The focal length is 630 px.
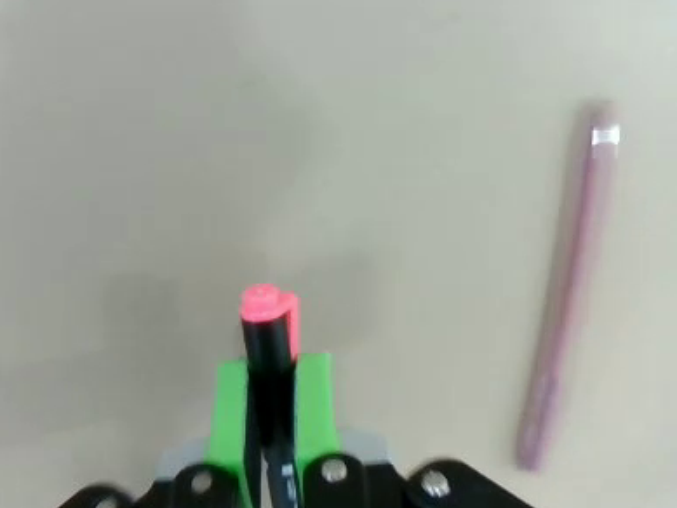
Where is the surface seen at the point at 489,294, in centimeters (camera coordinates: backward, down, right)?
(-20.4, 1.4, 5.0)

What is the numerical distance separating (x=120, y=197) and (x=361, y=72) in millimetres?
70

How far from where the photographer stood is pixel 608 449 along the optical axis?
0.875 ft

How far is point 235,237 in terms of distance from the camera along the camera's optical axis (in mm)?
164

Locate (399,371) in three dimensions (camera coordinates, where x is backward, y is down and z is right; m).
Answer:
(-0.201, 0.038, 0.020)

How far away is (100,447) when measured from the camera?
171mm

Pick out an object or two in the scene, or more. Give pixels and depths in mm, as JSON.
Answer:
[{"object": "dark pen", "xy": [267, 317], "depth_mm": 139}]

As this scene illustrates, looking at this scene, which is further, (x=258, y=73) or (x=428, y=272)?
(x=428, y=272)

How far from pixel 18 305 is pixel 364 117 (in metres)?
0.104

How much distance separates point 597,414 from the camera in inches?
9.94

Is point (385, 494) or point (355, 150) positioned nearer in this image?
point (385, 494)

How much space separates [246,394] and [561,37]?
139 mm

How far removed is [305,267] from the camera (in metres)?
0.175

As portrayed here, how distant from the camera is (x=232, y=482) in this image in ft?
0.346

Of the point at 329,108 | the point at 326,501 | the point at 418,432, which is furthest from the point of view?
the point at 418,432

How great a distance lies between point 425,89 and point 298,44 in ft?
0.127

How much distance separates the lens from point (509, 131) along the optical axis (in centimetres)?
18.4

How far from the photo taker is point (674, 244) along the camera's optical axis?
234 mm
